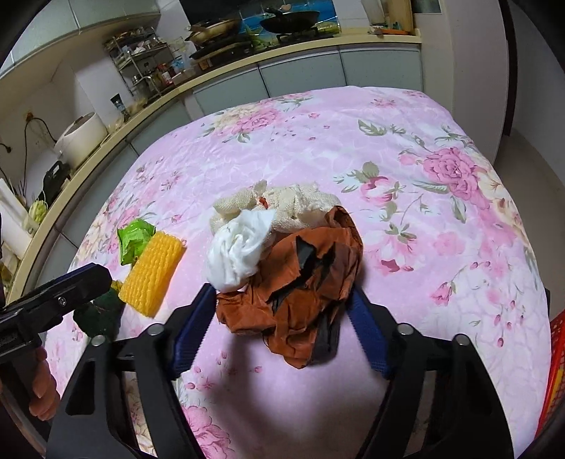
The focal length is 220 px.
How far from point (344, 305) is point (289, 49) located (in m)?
1.002

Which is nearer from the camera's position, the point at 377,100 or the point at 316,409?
the point at 316,409

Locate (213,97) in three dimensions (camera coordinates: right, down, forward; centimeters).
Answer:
(-33.4, -67.3, 89.6)

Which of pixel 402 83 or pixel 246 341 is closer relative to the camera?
pixel 246 341

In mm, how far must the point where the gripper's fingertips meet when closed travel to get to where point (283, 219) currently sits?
45

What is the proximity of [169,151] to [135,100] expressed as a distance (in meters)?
1.119

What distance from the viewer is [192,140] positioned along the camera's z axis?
0.362 meters

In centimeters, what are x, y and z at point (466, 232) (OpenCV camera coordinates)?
(12.9, 0.0, 11.0)

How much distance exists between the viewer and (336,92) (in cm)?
32.5

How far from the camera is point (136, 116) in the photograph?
634 millimetres

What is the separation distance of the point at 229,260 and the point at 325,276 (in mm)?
44

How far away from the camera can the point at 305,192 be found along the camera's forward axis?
0.141 meters

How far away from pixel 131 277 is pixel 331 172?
0.210 meters

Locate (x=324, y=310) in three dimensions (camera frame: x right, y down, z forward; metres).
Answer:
(0.021, 0.038, 0.100)

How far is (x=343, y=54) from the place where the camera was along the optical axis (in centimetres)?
66.3

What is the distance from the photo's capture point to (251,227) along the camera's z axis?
0.324 ft

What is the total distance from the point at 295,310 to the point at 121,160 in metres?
0.838

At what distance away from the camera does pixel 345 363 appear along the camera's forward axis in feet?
0.322

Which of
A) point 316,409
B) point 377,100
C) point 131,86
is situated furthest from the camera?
point 131,86

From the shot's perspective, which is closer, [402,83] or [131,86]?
[402,83]

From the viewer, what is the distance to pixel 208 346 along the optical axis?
0.420 feet

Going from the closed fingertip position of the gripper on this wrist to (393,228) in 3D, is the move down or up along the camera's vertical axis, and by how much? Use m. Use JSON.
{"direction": "up", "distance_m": 0.039}

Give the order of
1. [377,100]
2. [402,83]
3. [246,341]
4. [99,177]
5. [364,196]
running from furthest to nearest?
[402,83], [99,177], [377,100], [364,196], [246,341]

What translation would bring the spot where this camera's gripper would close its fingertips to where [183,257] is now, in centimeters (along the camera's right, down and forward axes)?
(-9.2, -1.3, 5.8)

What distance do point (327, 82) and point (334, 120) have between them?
75.5 centimetres

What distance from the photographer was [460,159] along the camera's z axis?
155 millimetres

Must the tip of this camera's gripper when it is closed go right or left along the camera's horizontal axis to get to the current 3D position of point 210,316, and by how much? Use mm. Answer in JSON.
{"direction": "left", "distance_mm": 38}
